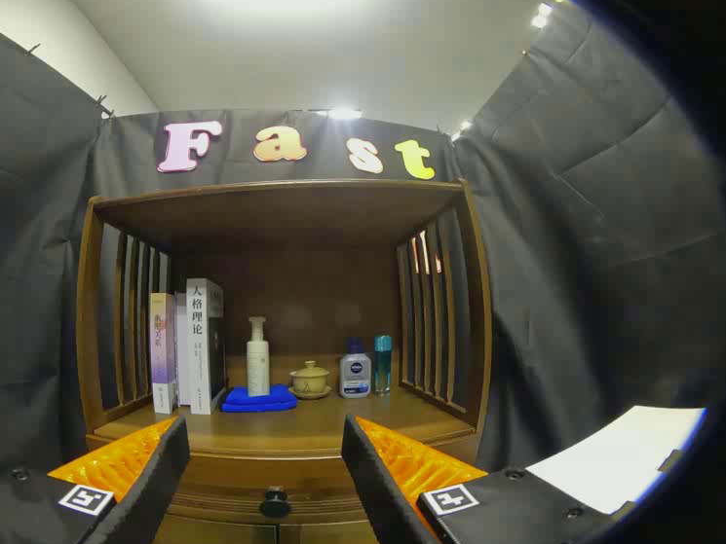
- the spot at pixel (262, 113) distance from viewpoint: 141.2 centimetres.
- measured depth of the spot at pixel (12, 258): 49.1 centimetres.
- distance from the spot at pixel (368, 375) to the spot at pixel (116, 477): 57.1 centimetres.
- shallower of the spot at pixel (368, 375) and the spot at pixel (409, 101): The spot at pixel (368, 375).
- larger camera distance the spot at pixel (116, 477) or the spot at pixel (405, 95): The spot at pixel (405, 95).
- camera range to the spot at pixel (320, 518): 28.5 centimetres.
- 3D distance between the spot at pixel (262, 113) and the spot at pixel (320, 518): 178.1 centimetres.
